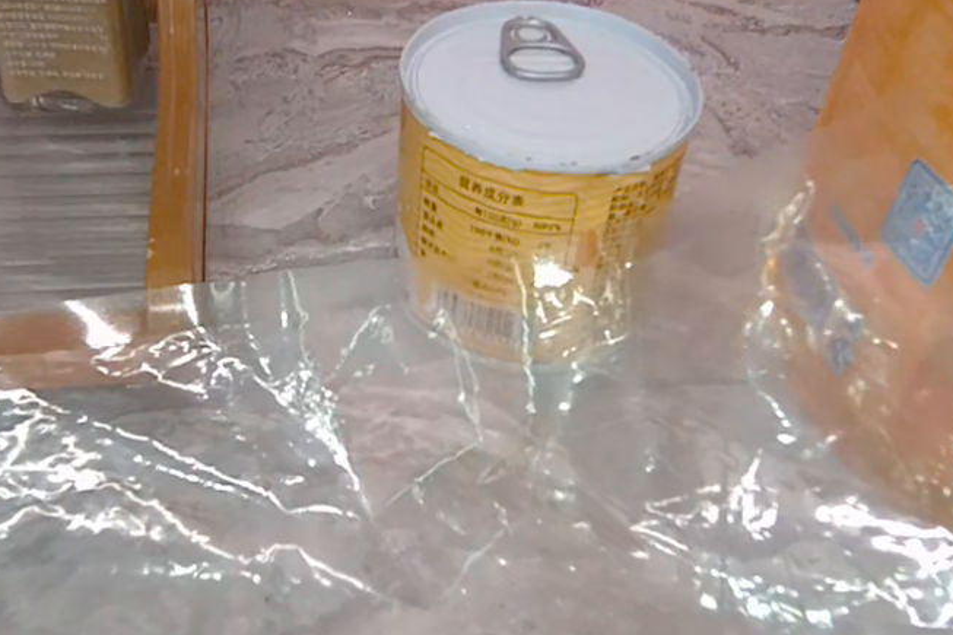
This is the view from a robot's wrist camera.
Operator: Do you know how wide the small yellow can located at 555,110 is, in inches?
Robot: Around 2.7 inches across.
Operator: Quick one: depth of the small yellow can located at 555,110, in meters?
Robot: About 0.240 meters.
